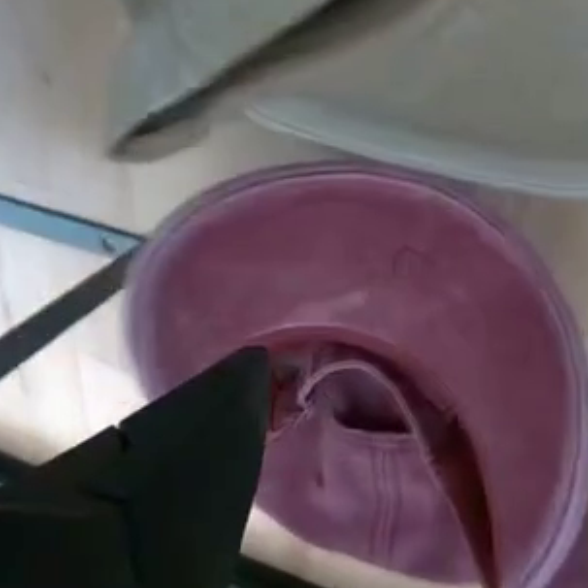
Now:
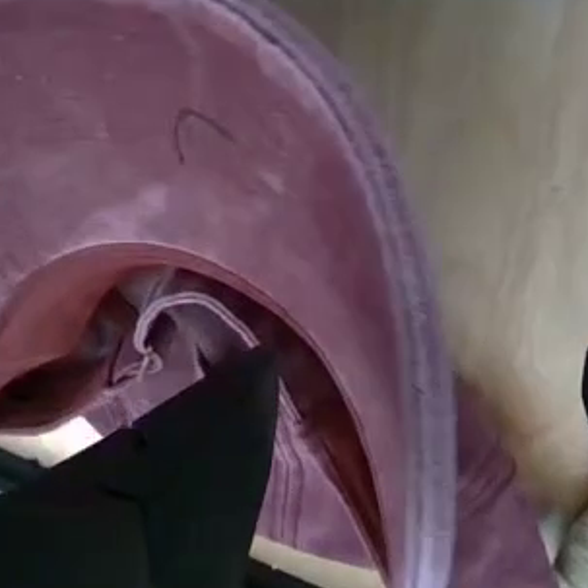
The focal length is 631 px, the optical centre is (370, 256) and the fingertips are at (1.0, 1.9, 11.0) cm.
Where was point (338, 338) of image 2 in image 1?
[481, 392]
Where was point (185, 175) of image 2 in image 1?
[385, 285]
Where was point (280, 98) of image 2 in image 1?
[484, 248]
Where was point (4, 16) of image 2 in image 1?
[321, 198]
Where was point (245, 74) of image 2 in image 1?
[461, 234]
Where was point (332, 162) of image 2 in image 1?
[518, 285]
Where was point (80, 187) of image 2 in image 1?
[305, 289]
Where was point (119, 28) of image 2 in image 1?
[385, 207]
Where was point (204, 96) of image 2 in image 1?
[425, 242]
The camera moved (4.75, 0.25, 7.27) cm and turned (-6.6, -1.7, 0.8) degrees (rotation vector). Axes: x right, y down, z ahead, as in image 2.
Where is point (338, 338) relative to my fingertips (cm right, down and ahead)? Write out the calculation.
Same point in image 1: (481, 392)
Lens distortion: small
Without the rotation = (481, 392) rotated by (6.6, 1.7, -0.8) degrees = (500, 316)
Parallax in x = 500 - 338 = 162 px
Pixels from centre = 500 - 370 = 130 px
Depth = (focal length * move right - pixels from centre * move ahead) / parallax = (631 * 4.75 - 130 * 7.27) / 162 = (2997.25 - 945.1) / 162 = 2052.15 / 162 = 12.7 cm
Right of the camera = (x - centre x) * depth / focal length = (338 - 370) * 12.7 / 631 = -0.6 cm
Down from the camera = (y - centre y) * depth / focal length = (338 - 256) * 12.7 / 631 = 1.7 cm
From the fingertips = (right, down, depth) - fingertips = (-0.6, 1.7, 12.7) - (1.0, 1.9, 11.0) = (-1.6, -0.2, 1.7) cm
Between the fingers? no
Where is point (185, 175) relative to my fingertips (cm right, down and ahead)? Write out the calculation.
Same point in image 1: (385, 285)
Lens distortion: small
Without the rotation = (385, 285) rotated by (6.6, 1.7, -0.8) degrees = (404, 212)
Parallax in x = 404 - 185 = 219 px
Pixels from centre = 404 - 370 = 34 px
Depth = (focal length * move right - pixels from centre * move ahead) / parallax = (631 * 4.75 - 34 * 7.27) / 219 = (2997.25 - 247.18) / 219 = 2750.07 / 219 = 12.6 cm
Right of the camera = (x - centre x) * depth / focal length = (185 - 370) * 12.6 / 631 = -3.7 cm
Down from the camera = (y - centre y) * depth / focal length = (175 - 256) * 12.6 / 631 = -1.6 cm
From the fingertips = (right, down, depth) - fingertips = (-3.7, -1.6, 12.6) - (1.0, 1.9, 11.0) = (-4.7, -3.5, 1.6) cm
Between the fingers? no
